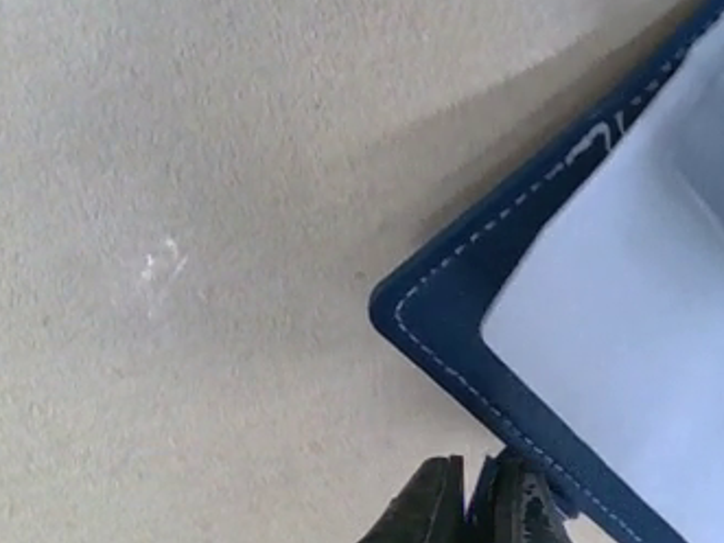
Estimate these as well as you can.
depth from camera for the spot at pixel x=47, y=136
(Unit: cm) Roughly is fine. Around 15 centimeters
Estimate the distance between the camera and the spot at pixel x=519, y=362. (Unit: cm) Roughly is fine. Around 16 centimeters
Could you estimate how far the spot at pixel x=132, y=237 is from the camera in cm? Roughly is fine. Around 16 centimeters
Report the point-to-point distance between the spot at pixel x=47, y=136 and the spot at pixel x=132, y=237. (Unit: cm) Roughly is fine. Around 2 centimeters
Does the camera see the spot at pixel x=176, y=487 from a shorter distance than the spot at pixel x=340, y=246? No
Say which is more distant from the camera: the spot at pixel x=64, y=493 or the spot at pixel x=92, y=5. The spot at pixel x=64, y=493
Give me the direct distance from the spot at pixel x=340, y=246 to the spot at pixel x=92, y=5. (Unit: cm) Roughly is fine. Around 5 centimeters
